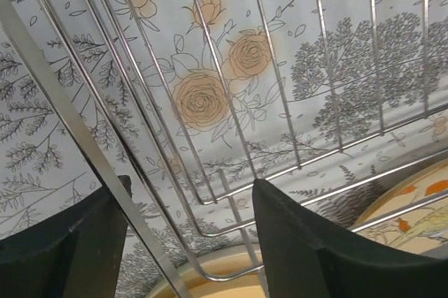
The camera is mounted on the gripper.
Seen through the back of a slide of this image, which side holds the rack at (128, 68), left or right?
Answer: right
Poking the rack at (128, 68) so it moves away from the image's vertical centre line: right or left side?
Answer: right
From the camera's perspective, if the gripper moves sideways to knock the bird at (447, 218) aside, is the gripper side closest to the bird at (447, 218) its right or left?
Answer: right
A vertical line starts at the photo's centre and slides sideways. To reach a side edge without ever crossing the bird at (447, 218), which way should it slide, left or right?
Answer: left
